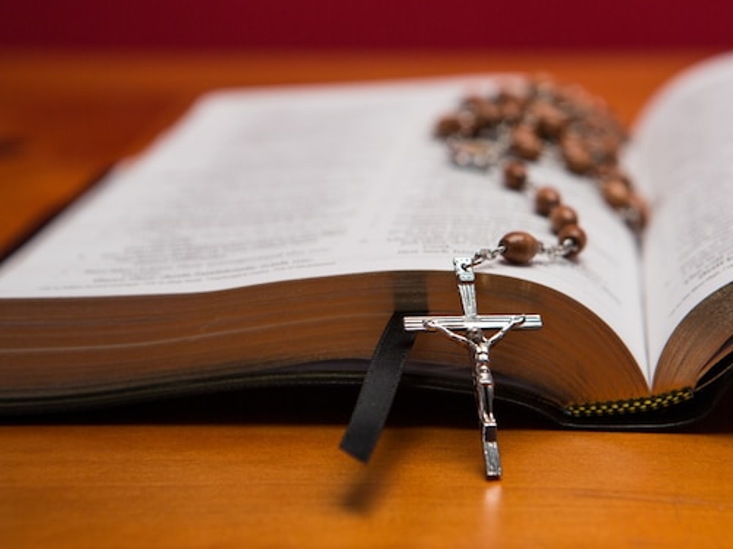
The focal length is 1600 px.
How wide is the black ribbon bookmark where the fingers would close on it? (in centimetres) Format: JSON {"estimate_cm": 0.6}
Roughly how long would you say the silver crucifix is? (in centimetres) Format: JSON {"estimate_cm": 4.6}
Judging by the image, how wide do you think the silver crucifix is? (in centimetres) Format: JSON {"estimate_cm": 2.7}
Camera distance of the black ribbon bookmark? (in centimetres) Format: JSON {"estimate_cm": 31.9}
